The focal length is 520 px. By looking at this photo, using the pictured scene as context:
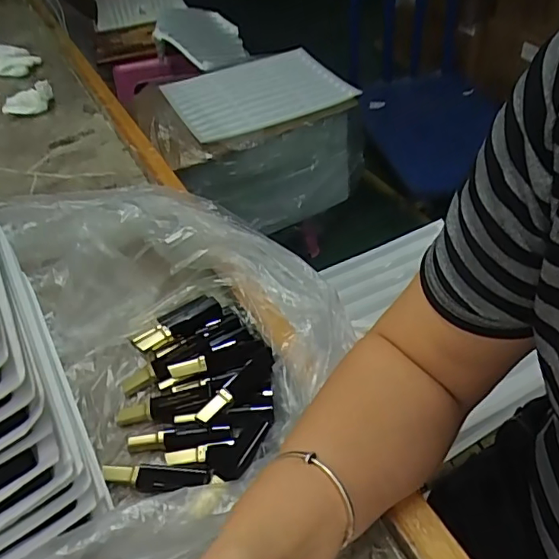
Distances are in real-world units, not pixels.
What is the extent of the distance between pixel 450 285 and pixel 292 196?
106.6cm

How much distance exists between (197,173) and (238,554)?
98.4 cm

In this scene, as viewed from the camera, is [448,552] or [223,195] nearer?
[448,552]

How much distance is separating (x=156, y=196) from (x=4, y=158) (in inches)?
14.67

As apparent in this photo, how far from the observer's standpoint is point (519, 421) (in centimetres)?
46.2

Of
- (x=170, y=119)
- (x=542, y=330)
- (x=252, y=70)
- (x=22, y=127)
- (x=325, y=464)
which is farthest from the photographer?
(x=252, y=70)

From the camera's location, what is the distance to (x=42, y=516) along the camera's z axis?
0.320 m

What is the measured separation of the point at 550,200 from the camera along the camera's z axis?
9.24 inches

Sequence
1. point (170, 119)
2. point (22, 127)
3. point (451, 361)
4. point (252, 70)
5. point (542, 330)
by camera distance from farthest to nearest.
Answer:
1. point (252, 70)
2. point (170, 119)
3. point (22, 127)
4. point (451, 361)
5. point (542, 330)

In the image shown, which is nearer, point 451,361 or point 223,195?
point 451,361

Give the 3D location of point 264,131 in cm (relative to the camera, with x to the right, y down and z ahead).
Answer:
(-3.4, -34.1, 119.9)

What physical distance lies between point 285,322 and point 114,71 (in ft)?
4.558

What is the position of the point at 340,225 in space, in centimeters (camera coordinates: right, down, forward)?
(18.4, -16.1, 156.9)

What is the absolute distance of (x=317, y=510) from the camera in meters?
0.282

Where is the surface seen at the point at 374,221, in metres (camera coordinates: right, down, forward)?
(0.303, -0.186, 1.668)

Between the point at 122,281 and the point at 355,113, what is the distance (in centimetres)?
99.3

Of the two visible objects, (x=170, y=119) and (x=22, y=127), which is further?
(x=170, y=119)

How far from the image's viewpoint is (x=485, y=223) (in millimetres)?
276

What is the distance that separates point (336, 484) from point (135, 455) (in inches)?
7.69

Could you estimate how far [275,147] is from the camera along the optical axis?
1.194 meters

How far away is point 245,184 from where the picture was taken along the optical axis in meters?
1.241

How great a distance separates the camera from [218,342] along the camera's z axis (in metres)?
0.482

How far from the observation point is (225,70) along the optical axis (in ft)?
4.636
